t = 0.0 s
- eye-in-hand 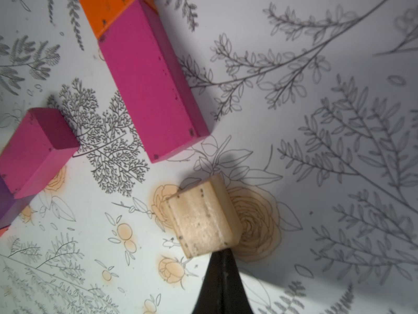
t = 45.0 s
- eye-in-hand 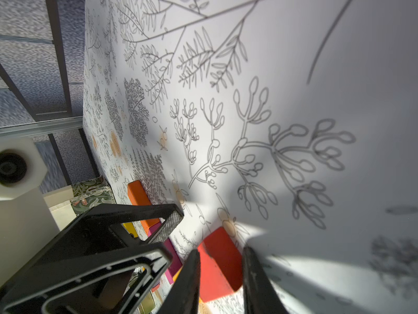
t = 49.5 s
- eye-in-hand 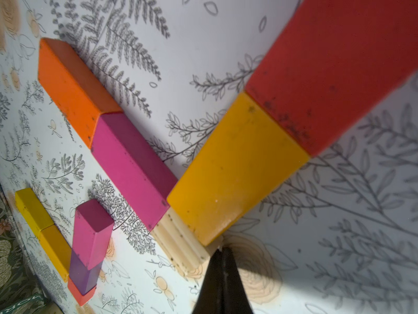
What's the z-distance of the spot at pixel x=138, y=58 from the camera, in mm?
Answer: Around 95 mm.
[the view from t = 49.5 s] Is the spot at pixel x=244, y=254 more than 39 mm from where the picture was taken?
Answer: Yes.
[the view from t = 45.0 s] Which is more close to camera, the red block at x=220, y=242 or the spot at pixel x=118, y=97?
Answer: The red block at x=220, y=242.
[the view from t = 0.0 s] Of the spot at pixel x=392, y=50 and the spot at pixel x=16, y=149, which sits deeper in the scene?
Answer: The spot at pixel x=16, y=149.
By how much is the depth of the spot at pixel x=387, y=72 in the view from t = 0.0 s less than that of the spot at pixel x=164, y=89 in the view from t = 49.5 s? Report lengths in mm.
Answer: 29 mm.
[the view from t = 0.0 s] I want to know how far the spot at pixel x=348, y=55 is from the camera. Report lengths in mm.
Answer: Around 65 mm.
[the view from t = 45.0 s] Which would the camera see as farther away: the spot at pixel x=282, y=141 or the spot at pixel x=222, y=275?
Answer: The spot at pixel x=222, y=275.
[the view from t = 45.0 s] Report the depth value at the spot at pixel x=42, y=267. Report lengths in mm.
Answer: Around 101 mm.
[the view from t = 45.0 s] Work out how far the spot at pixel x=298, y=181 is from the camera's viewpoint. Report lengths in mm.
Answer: Around 60 mm.
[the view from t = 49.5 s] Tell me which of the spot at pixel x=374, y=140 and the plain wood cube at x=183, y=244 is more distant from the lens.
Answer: The plain wood cube at x=183, y=244.
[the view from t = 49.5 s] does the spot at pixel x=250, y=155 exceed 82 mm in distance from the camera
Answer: No.
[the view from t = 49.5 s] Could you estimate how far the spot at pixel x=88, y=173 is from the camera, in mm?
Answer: Around 154 mm.
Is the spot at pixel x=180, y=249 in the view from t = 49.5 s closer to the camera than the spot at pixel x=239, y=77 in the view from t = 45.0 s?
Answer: No.
